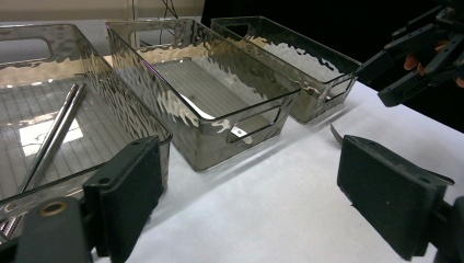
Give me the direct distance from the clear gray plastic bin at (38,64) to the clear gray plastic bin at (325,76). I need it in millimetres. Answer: 478 mm
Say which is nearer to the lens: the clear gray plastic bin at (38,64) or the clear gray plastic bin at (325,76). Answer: the clear gray plastic bin at (38,64)
